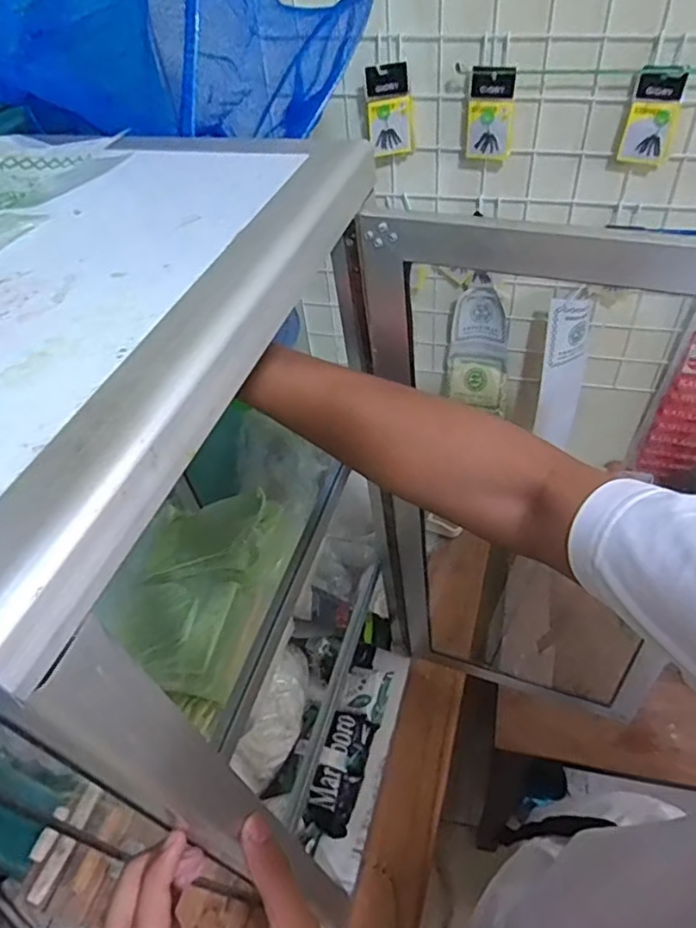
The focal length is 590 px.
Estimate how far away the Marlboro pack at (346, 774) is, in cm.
70.2
